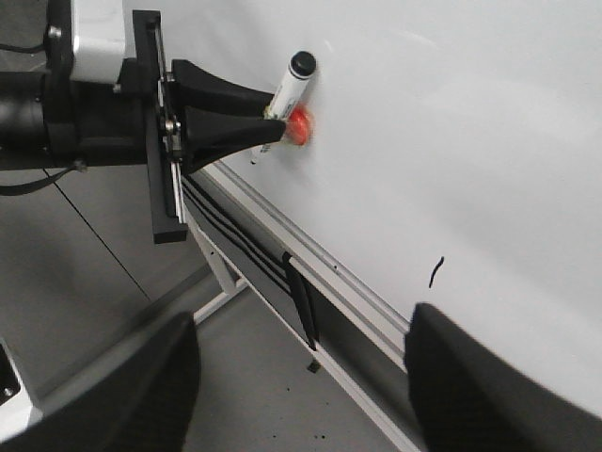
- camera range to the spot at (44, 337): 1181 mm.
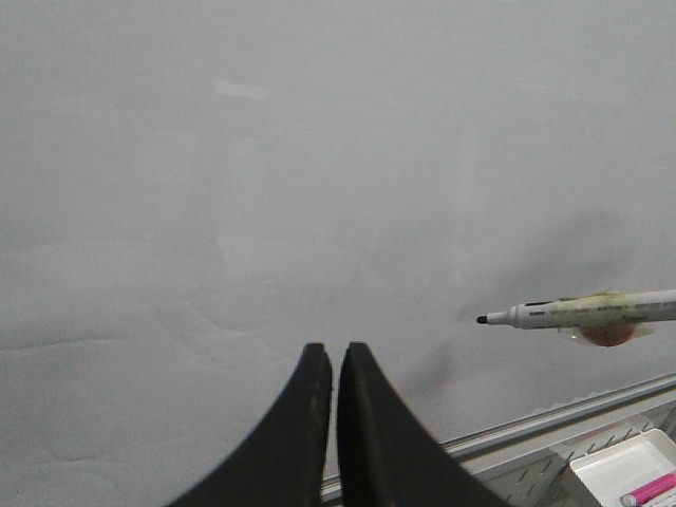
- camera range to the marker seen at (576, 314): 379 mm.
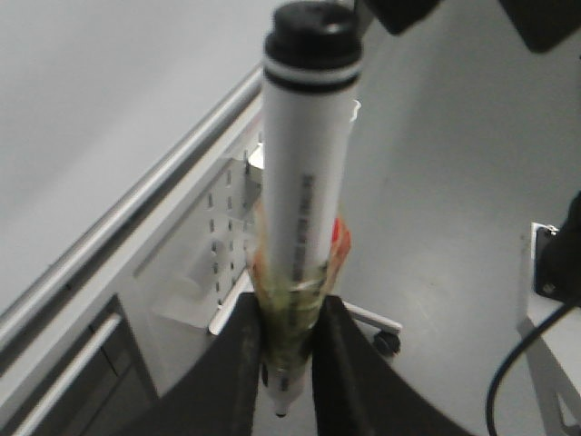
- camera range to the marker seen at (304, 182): 76 mm.
